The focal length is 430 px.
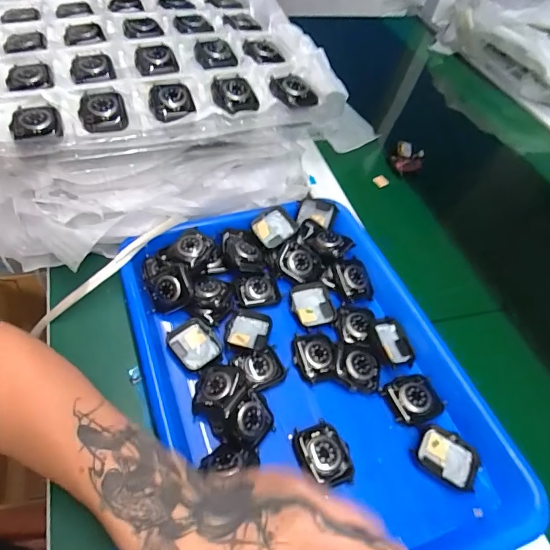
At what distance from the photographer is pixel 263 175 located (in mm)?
438

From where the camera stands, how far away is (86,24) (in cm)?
41.5

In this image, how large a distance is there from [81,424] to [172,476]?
67 millimetres

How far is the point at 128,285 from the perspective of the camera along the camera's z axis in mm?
378

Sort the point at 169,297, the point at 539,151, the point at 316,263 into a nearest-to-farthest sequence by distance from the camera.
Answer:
the point at 169,297 → the point at 316,263 → the point at 539,151

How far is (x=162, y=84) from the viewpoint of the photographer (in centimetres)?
36.8

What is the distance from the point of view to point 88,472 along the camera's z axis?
23.2cm

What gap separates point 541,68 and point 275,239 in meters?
0.566

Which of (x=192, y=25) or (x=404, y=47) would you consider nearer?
(x=192, y=25)

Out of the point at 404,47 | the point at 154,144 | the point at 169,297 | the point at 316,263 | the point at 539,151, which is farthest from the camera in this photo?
the point at 404,47

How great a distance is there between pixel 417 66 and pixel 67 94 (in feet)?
2.654

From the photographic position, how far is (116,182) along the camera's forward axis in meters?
0.374

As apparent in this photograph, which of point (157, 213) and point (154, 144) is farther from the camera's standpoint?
point (157, 213)

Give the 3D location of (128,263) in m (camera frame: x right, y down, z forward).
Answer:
(-0.139, -0.011, 0.384)

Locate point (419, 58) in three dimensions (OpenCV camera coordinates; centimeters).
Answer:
(29.2, -45.2, 91.9)

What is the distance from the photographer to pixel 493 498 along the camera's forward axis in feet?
1.135

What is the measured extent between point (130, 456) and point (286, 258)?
0.236 metres

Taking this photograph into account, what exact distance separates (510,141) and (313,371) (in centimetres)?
64.4

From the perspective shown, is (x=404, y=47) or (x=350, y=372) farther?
(x=404, y=47)

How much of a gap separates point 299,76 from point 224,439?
13.33 inches

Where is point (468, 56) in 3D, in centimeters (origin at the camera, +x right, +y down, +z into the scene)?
(32.9, -38.2, 78.1)

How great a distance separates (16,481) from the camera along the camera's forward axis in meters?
0.707

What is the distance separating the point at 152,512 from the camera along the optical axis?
21.8 cm
